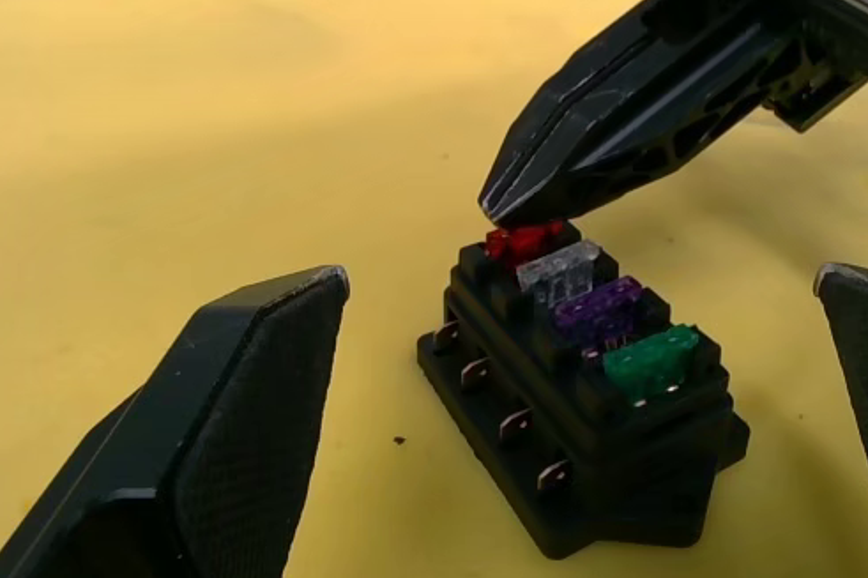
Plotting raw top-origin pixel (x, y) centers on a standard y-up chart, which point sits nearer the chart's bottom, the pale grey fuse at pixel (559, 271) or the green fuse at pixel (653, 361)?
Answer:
The pale grey fuse.
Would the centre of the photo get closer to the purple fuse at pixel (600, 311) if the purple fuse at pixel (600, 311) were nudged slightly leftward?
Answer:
Yes.
